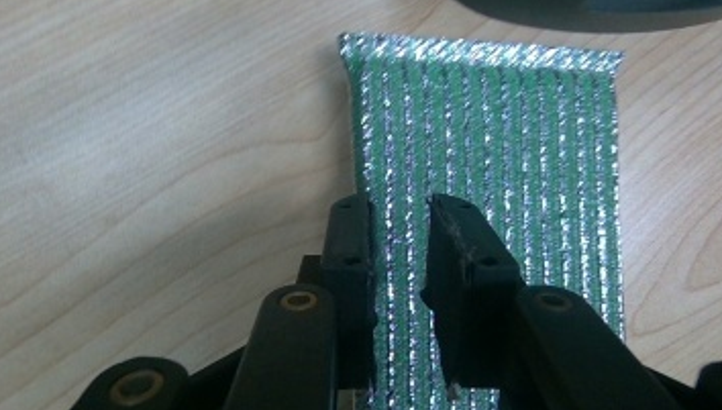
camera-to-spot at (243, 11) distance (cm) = 14.2
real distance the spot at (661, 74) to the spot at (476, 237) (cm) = 13.0
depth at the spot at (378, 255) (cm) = 10.7
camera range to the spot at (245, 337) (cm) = 13.3
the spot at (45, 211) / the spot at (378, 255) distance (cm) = 9.9
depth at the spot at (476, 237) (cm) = 8.4
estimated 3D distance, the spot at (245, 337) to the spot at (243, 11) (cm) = 10.2
